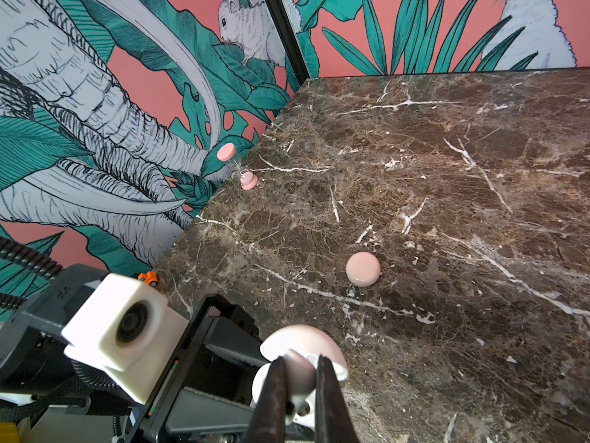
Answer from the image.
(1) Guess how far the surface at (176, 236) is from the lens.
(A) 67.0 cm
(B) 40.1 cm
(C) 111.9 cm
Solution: (A)
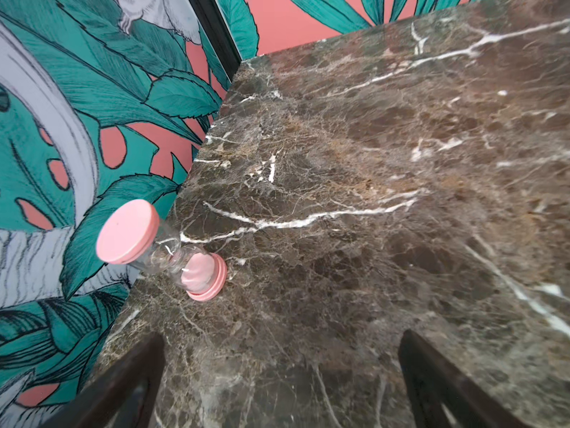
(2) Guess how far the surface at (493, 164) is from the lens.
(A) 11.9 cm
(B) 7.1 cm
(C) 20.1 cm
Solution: (C)
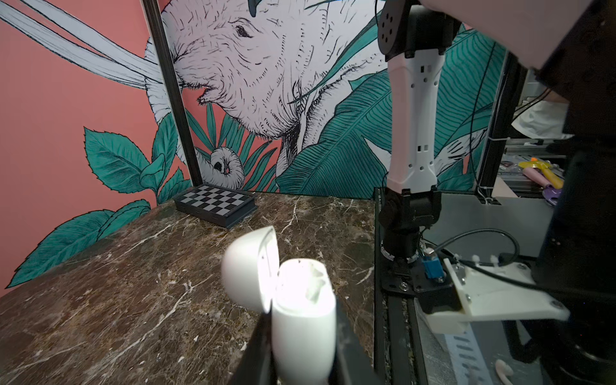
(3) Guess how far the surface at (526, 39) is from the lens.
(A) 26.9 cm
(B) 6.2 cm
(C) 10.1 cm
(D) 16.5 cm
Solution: (D)
